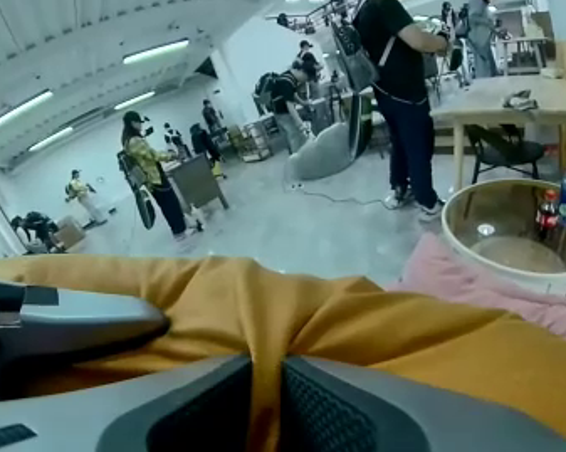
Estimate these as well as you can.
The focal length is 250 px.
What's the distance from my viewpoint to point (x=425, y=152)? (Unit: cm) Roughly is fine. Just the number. 139
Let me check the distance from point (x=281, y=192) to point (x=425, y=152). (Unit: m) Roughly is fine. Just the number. 1.75
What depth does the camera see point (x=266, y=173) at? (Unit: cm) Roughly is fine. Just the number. 376
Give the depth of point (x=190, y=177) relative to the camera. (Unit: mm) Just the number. 2751
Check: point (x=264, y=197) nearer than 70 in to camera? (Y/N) N
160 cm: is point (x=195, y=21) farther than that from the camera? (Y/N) Y
